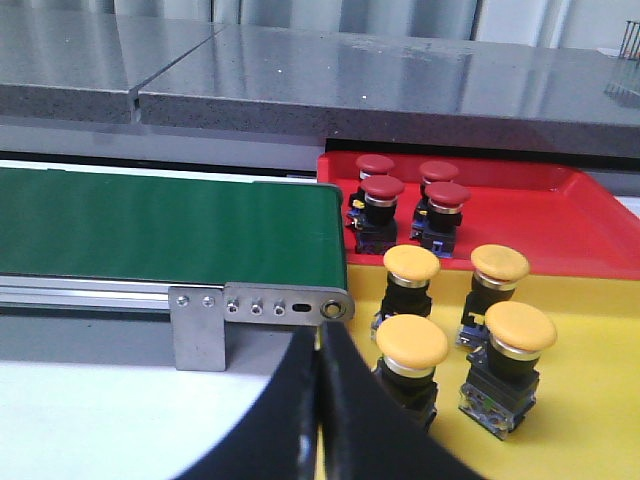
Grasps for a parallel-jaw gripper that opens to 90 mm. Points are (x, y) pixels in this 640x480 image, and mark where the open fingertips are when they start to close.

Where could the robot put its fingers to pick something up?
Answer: [[458, 340], [564, 380]]

